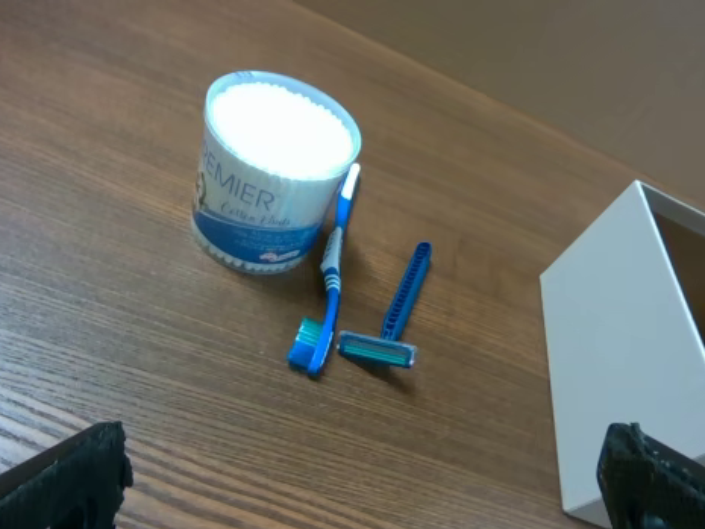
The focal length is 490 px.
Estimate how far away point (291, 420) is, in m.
0.23
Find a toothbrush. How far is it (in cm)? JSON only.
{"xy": [313, 340], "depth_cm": 25.9}
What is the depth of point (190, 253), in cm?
27.4
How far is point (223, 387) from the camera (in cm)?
23.2
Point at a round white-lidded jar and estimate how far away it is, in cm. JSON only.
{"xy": [282, 138], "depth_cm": 24.7}
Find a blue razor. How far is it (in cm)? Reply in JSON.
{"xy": [381, 350], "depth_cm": 26.8}
